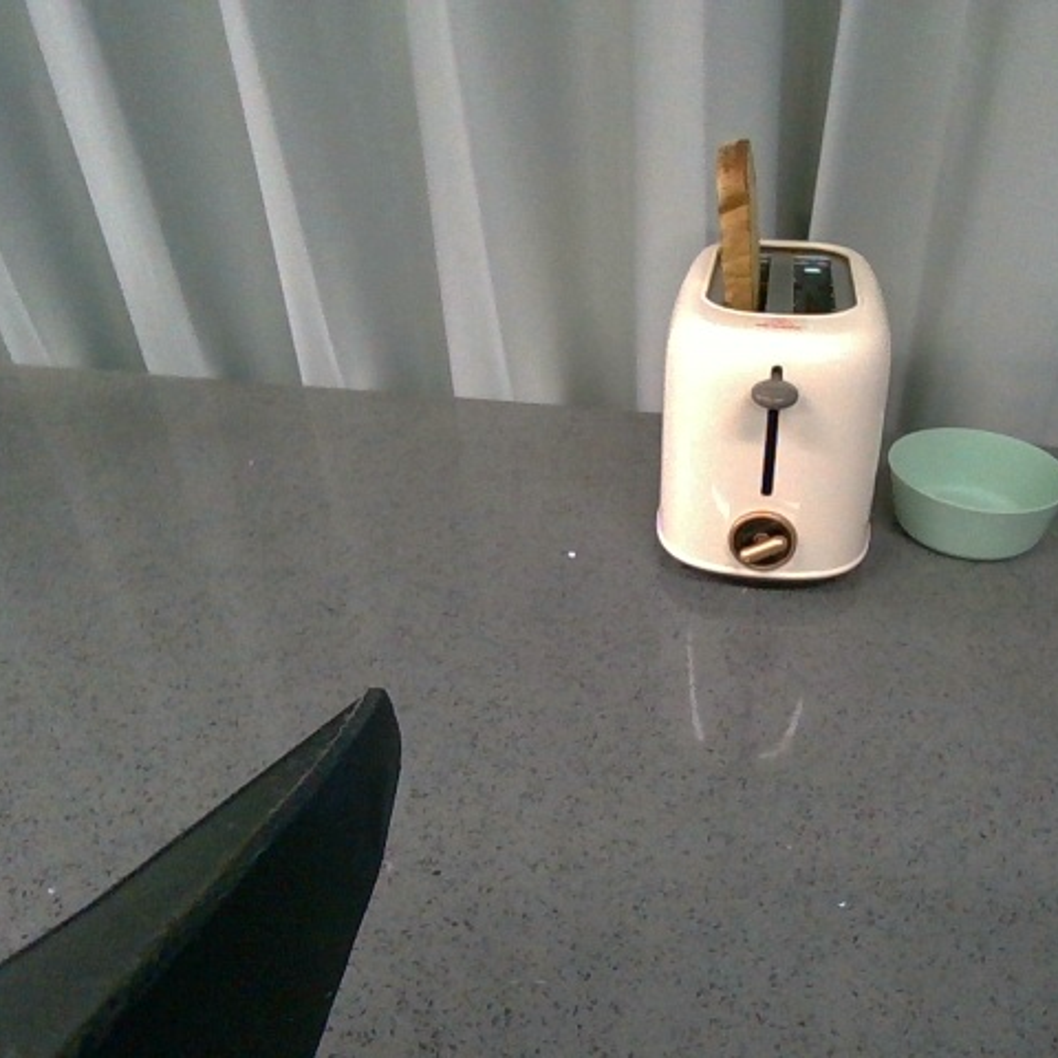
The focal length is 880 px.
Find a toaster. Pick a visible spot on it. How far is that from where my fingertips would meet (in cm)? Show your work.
Where the fingertips would meet: at (739, 726), depth ~ 10.2 cm
Toaster: at (774, 391), depth ~ 45.2 cm
Forward = object depth - fingertip depth = 45.2 - 10.2 = 35.0 cm
Right of the fingertips ~ 4.9 cm
Down from the fingertips ~ -9.8 cm
Straight-line distance = sqrt(forward**2 + right**2 + down**2) = sqrt(35.0**2 + 4.9**2 + (-9.8)**2) = 36.7 cm
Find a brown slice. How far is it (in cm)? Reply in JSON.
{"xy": [735, 155], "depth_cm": 50.5}
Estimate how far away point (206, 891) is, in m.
0.068
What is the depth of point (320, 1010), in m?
0.084
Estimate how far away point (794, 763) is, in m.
0.423
